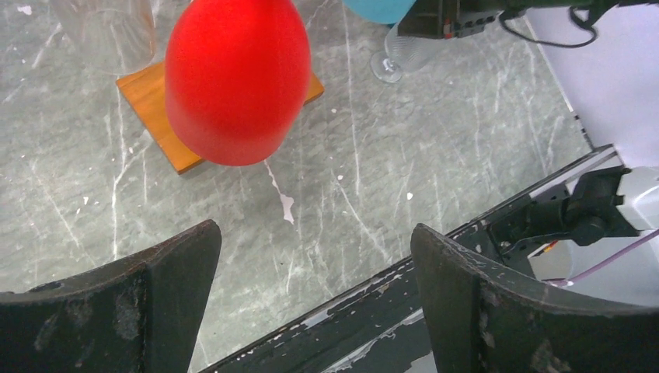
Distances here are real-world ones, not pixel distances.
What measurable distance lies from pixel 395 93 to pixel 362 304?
1.002ft

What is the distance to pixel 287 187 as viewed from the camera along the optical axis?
417mm

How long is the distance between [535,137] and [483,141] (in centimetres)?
12.3

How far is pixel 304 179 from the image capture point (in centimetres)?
42.7

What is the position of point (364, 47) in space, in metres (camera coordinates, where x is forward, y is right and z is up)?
(0.505, 0.055, 0.214)

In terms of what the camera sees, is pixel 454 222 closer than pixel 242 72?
No

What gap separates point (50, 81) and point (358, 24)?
401mm

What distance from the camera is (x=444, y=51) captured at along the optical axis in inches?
22.06

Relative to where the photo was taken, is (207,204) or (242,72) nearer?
(242,72)

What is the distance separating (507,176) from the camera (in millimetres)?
547

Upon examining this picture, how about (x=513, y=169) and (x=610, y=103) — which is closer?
(x=513, y=169)

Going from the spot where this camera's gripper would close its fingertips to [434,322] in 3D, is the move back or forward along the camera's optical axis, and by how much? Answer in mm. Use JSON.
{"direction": "back", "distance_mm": 31}

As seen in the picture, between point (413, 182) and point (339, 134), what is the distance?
0.415 feet

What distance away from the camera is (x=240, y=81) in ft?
0.488

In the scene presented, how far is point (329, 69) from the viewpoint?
47.5 centimetres

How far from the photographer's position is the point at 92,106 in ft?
1.190

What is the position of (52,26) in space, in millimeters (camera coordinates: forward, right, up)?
(366, -305, 179)

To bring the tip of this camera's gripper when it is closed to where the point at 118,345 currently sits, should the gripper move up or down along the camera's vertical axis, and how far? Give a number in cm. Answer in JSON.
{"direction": "down", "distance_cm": 1.9}

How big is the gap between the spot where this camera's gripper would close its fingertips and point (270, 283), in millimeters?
261

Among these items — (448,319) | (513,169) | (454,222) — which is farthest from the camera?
(513,169)

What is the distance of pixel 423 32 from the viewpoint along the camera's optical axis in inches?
15.03

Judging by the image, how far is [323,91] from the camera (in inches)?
17.51

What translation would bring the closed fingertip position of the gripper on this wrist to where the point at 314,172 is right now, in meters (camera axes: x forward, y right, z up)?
(0.285, -0.012, 0.038)

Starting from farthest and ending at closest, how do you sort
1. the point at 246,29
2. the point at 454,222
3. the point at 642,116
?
the point at 642,116 > the point at 454,222 > the point at 246,29

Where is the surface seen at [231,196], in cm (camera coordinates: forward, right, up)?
(39.2, -11.4, -0.9)

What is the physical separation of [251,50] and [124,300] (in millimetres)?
106

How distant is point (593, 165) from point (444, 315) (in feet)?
2.287
